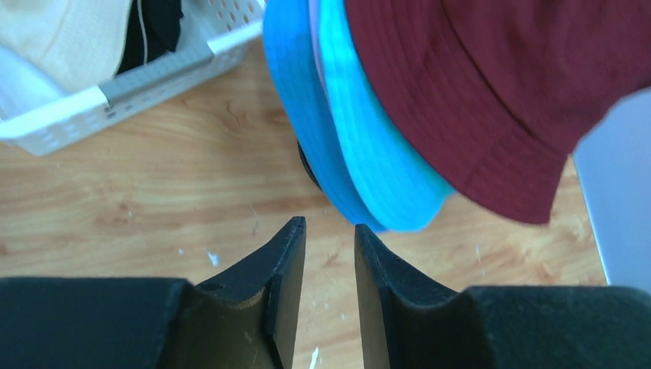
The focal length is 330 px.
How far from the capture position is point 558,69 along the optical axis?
158 mm

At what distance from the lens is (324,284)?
335 mm

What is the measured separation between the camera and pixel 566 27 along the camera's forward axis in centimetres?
15.2

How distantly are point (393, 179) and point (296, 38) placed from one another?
0.10 m

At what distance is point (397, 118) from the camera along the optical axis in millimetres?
183

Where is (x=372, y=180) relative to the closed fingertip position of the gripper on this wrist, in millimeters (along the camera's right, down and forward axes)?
(27, -23, 64)

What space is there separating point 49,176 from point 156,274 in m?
0.11

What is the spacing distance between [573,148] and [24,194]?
38.6 centimetres

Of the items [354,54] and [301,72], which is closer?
[354,54]

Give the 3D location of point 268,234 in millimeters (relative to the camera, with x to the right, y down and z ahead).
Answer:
(-61, 45, 320)

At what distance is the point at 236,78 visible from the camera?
338mm

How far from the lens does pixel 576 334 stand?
32 millimetres

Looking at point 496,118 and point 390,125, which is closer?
point 496,118

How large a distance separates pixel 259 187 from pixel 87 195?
0.14 meters

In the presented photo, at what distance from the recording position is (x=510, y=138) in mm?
184

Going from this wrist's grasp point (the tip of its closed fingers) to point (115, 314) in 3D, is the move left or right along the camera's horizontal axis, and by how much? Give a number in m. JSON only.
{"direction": "left", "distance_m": 0.021}

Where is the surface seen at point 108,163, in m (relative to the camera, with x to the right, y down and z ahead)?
(-0.185, -0.020, 0.273)

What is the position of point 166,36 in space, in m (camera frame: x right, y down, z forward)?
(-0.139, -0.127, 0.275)

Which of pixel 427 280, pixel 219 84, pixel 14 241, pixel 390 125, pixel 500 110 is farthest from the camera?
pixel 219 84

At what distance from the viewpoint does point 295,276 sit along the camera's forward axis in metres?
0.11

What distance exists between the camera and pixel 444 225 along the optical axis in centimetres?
42.1

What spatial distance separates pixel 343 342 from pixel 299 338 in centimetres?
4.8

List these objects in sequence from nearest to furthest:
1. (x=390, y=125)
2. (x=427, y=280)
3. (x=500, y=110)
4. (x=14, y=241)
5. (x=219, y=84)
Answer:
1. (x=427, y=280)
2. (x=500, y=110)
3. (x=390, y=125)
4. (x=14, y=241)
5. (x=219, y=84)

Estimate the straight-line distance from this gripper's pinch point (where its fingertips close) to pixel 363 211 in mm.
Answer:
108

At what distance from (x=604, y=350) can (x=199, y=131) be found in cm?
32.5

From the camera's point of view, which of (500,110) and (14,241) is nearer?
(500,110)

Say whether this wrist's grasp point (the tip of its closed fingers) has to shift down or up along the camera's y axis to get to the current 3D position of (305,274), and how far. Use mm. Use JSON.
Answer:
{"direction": "down", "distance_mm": 67}
